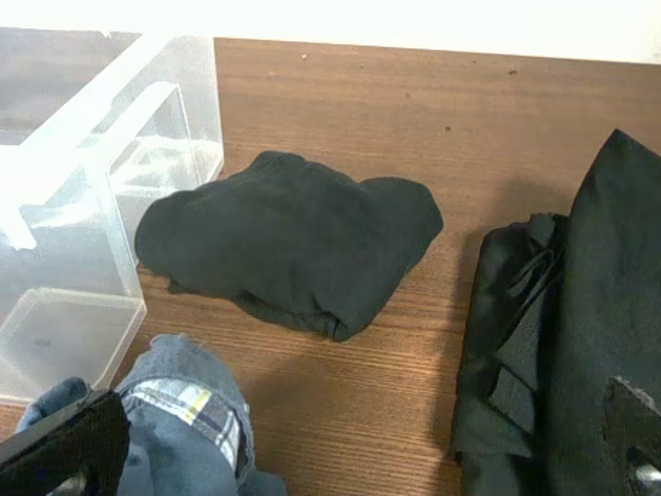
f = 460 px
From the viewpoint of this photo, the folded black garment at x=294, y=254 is 10 inches away.
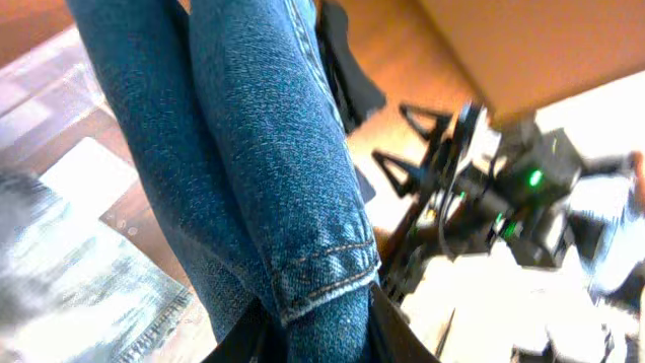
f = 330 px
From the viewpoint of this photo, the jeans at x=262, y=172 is 3 inches away.
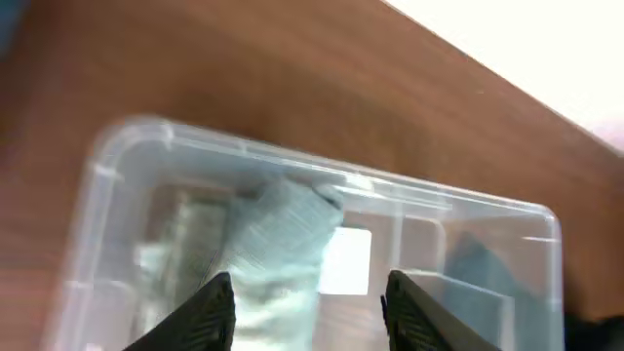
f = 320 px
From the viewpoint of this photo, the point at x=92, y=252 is 10 inches away.
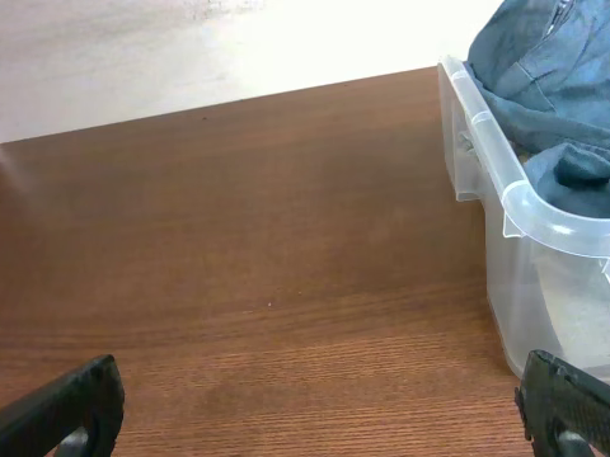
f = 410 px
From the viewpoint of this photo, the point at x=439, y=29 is 21 inches away.
